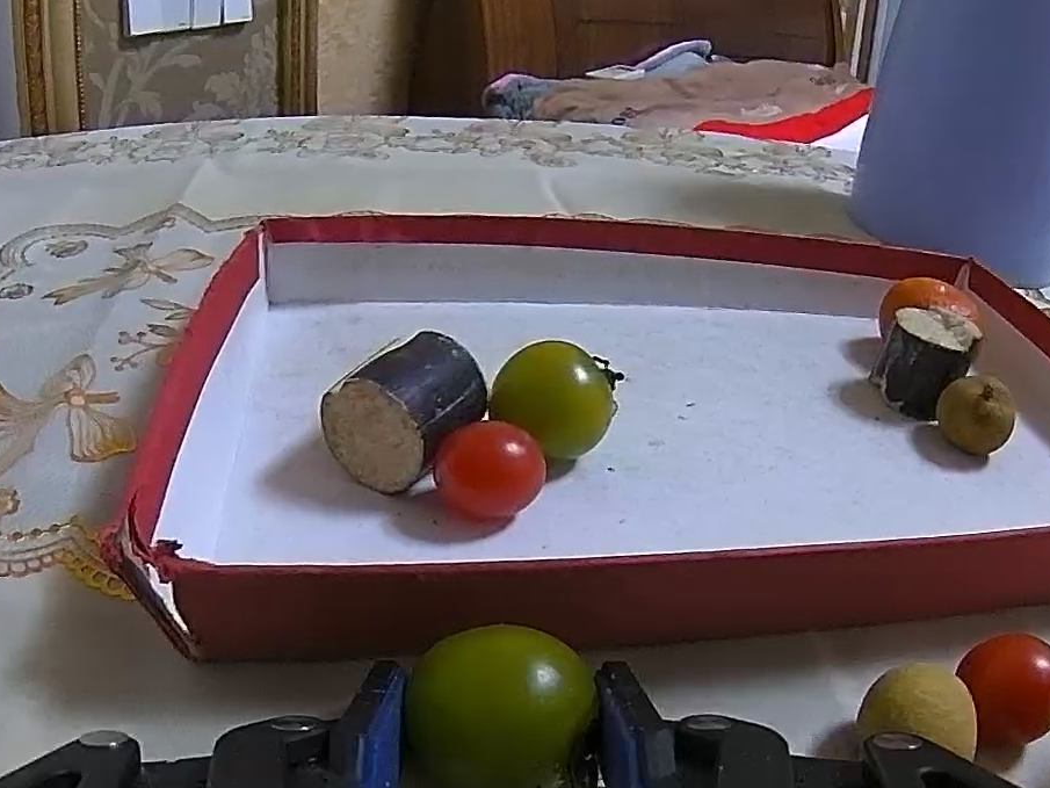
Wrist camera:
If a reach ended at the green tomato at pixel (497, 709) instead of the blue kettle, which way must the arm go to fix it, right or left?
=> right
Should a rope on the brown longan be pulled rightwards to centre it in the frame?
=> no
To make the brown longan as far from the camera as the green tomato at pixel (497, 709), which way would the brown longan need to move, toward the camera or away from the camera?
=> toward the camera
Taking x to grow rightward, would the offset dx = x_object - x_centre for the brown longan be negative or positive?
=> positive
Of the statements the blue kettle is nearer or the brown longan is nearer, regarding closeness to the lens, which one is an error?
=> the blue kettle is nearer
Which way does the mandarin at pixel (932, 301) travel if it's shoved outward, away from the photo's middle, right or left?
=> right
